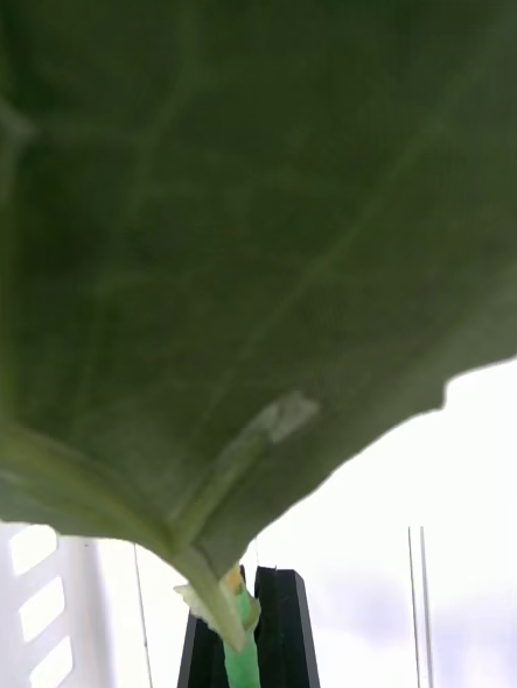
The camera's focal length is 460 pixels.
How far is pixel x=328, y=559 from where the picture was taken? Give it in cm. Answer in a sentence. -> Pixel x=328, y=559 is at a depth of 16.6 cm.
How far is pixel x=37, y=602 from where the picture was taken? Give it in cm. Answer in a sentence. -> Pixel x=37, y=602 is at a depth of 16.2 cm.
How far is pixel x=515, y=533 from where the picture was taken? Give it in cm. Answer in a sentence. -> Pixel x=515, y=533 is at a depth of 15.1 cm.
